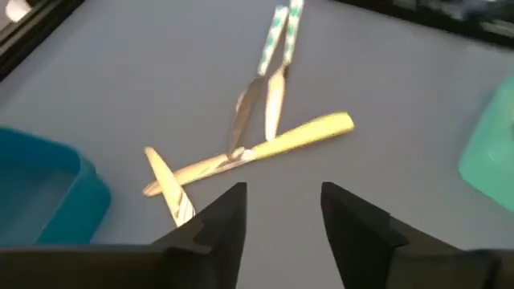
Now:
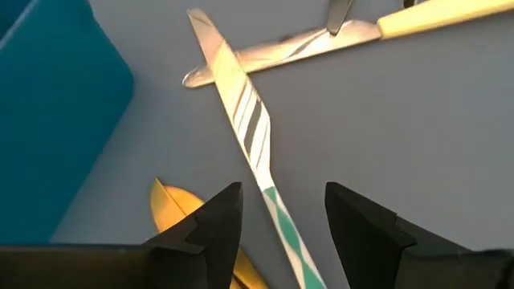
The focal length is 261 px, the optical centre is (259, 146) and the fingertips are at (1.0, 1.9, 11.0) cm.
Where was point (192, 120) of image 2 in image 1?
[148, 217]
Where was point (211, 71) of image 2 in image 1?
[159, 183]
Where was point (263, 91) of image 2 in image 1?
[191, 195]
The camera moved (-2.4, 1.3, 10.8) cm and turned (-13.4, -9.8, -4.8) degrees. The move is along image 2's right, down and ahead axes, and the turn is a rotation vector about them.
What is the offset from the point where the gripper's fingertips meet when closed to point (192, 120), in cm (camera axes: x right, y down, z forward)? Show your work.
In image 1: (148, 217)
Lens distortion: small
With the camera's turn undone = (148, 217) rotated by (13.4, 9.8, 4.8) degrees = (198, 145)
Parallax in y = 145 - 120 = 25 px
Pixels from centre = 145 - 146 = -1 px
Depth = (focal length · move down - pixels from centre · move ahead) / parallax = (261 · 1.3 - (-1) · 10.8) / 25 = (339.3 - (-10.8)) / 25 = 350.1 / 25 = 14.0 cm
Right of the camera = (x - centre x) · depth / focal length = (192 - 259) · 14.0 / 261 = -3.6 cm
Down from the camera = (y - centre y) · depth / focal length = (120 - 146) · 14.0 / 261 = -1.4 cm
Offset = (right, down, depth) - fingertips = (-3.6, -1.4, 14.0) - (1.0, 1.9, 11.0) = (-4.6, -3.3, 3.0) cm
If I closed now, would that point be between the fingertips? no
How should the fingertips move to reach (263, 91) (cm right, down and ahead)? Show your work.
In image 1: (191, 195)
Lens distortion: small
With the camera's turn undone = (191, 195) rotated by (13.4, 9.8, 4.8) degrees = (237, 129)
Parallax in y = 129 - 91 = 38 px
Pixels from centre = 129 - 146 = -17 px
Depth = (focal length · move down - pixels from centre · move ahead) / parallax = (261 · 1.3 - (-17) · 10.8) / 38 = (339.3 - (-183.6)) / 38 = 522.9 / 38 = 13.8 cm
Right of the camera = (x - centre x) · depth / focal length = (263 - 259) · 13.8 / 261 = 0.2 cm
Down from the camera = (y - centre y) · depth / focal length = (91 - 146) · 13.8 / 261 = -2.9 cm
Offset = (right, down, depth) - fingertips = (0.2, -2.9, 13.8) - (1.0, 1.9, 11.0) = (-0.8, -4.8, 2.8) cm
If I closed now, would that point be between the fingertips? no
